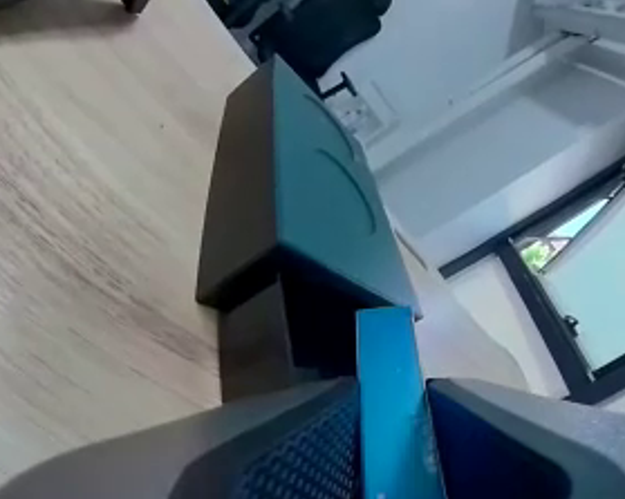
the surface at (449, 236) distance from viewpoint: 63.7 in.
depth at the surface at (133, 162): 8.0 in.
the surface at (511, 92) depth value: 71.5 in.
dist the surface at (449, 236) to the surface at (511, 92): 45.7 in.
the surface at (135, 388) depth value: 5.7 in.
measured depth of the surface at (348, 10): 69.5 in.
